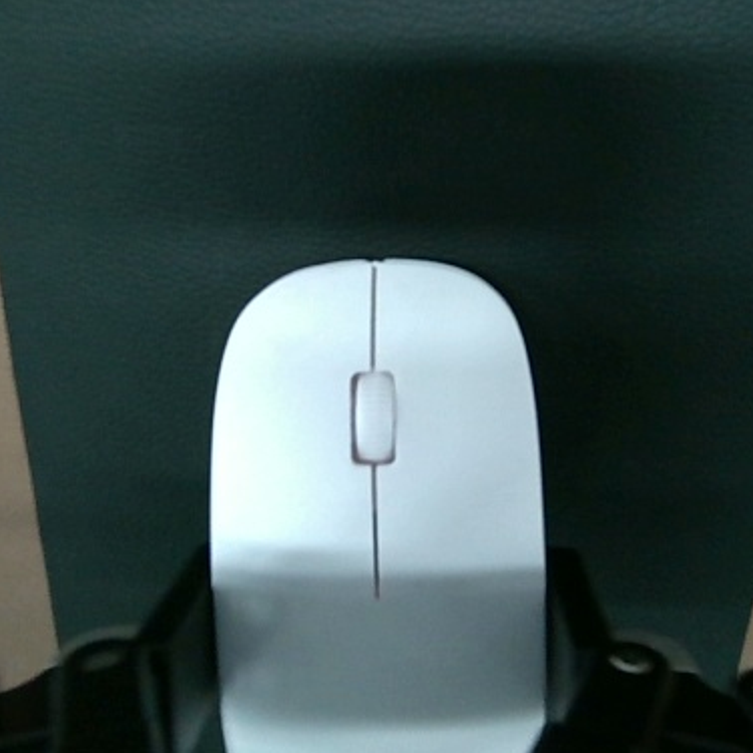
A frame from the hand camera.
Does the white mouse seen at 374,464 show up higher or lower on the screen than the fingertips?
Higher.
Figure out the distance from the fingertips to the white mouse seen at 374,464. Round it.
Roughly 4 centimetres.
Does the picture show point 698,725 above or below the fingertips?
Below.
